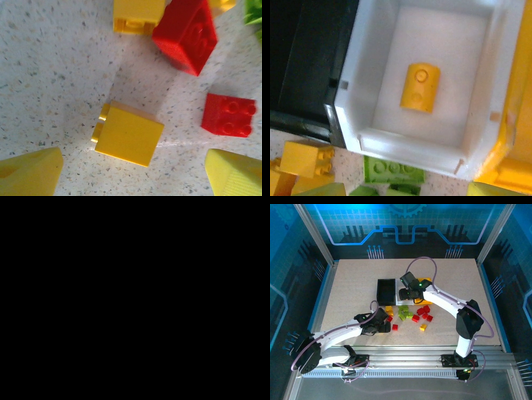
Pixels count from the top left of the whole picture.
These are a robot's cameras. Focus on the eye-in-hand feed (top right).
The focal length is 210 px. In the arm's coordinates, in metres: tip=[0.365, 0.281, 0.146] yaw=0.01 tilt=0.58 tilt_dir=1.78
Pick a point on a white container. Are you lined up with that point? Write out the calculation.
White container: at (407, 143)
Going straight down, the gripper lands at: (419, 166)
Offset right in the picture: about -0.010 m
Offset up in the picture: about 0.020 m
Picture right, in the arm's axes = (cos(yaw), sin(yaw)) = (cos(0.01), sin(0.01)) = (1.000, 0.010)
Picture up, in the arm's axes = (-sin(yaw), cos(yaw)) = (-0.010, 1.000)
Move = offset right * picture right + offset up * picture up = -0.010 * (1.000, 0.010) + 0.020 * (-0.010, 1.000) = (-0.010, 0.020) m
Target = tip + move = (0.365, 0.281) + (-0.010, 0.020) = (0.355, 0.301) m
Length of the move = sqrt((-0.010)^2 + 0.020^2) = 0.022 m
Lined up (within 0.02 m)? 0.022 >= 0.02, so no
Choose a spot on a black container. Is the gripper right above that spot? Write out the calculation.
Black container: at (284, 55)
Going straight down, the gripper lands at: (419, 166)
Offset right in the picture: about -0.158 m
Offset up in the picture: about 0.123 m
Picture right, in the arm's axes = (cos(yaw), sin(yaw)) = (cos(0.01), sin(0.01)) = (1.000, 0.010)
Picture up, in the arm's axes = (-sin(yaw), cos(yaw)) = (-0.010, 1.000)
Move = offset right * picture right + offset up * picture up = -0.158 * (1.000, 0.010) + 0.123 * (-0.010, 1.000) = (-0.159, 0.121) m
Target = tip + move = (0.365, 0.281) + (-0.159, 0.121) = (0.206, 0.402) m
Length of the move = sqrt((-0.159)^2 + 0.121^2) = 0.200 m
Lined up (within 0.02 m)? 0.200 >= 0.02, so no
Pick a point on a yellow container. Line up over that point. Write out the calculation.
Yellow container: at (530, 92)
Going straight down, the gripper lands at: (419, 166)
Offset right in the picture: about 0.113 m
Offset up in the picture: about 0.070 m
Picture right, in the arm's axes = (cos(yaw), sin(yaw)) = (cos(0.01), sin(0.01)) = (1.000, 0.010)
Picture up, in the arm's axes = (-sin(yaw), cos(yaw)) = (-0.010, 1.000)
Move = offset right * picture right + offset up * picture up = 0.113 * (1.000, 0.010) + 0.070 * (-0.010, 1.000) = (0.112, 0.071) m
Target = tip + move = (0.365, 0.281) + (0.112, 0.071) = (0.477, 0.352) m
Length of the move = sqrt(0.112^2 + 0.071^2) = 0.133 m
Already lined up (within 0.02 m)? 0.133 >= 0.02, so no
